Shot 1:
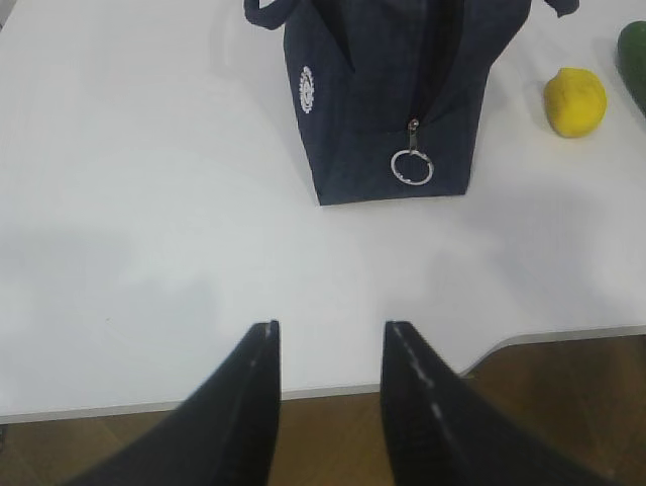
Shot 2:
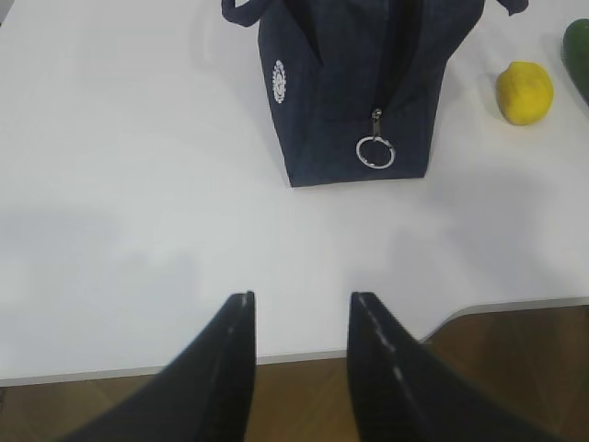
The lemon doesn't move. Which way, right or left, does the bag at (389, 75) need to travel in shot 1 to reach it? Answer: right
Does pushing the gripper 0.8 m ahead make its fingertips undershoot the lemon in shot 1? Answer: no
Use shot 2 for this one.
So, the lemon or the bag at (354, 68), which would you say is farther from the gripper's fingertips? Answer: the lemon
